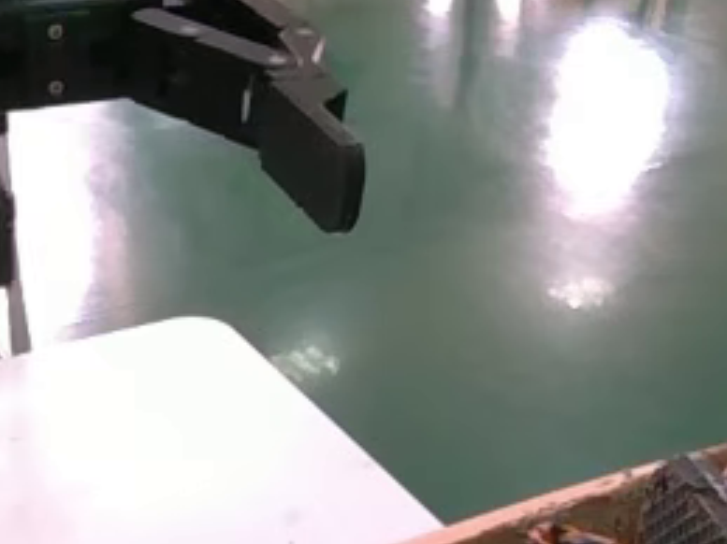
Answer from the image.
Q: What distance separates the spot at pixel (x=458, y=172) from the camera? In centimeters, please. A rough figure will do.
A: 343 centimeters
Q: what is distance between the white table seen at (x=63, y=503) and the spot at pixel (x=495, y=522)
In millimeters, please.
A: 514 millimeters
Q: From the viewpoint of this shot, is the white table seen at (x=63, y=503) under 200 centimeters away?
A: yes
